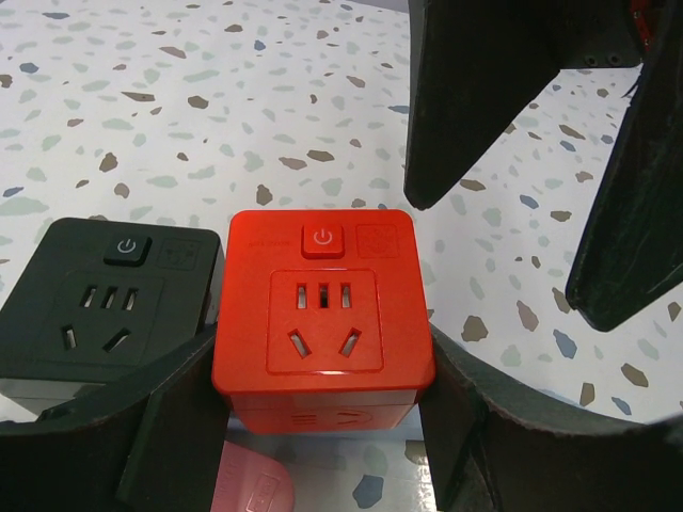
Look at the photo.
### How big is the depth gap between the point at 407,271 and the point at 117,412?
about 5.3 cm

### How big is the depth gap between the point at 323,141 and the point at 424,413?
about 20.4 cm

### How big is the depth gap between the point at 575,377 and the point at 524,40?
about 8.2 cm

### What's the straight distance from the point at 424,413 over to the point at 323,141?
about 25.1 cm

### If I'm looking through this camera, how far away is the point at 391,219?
about 13.4 cm

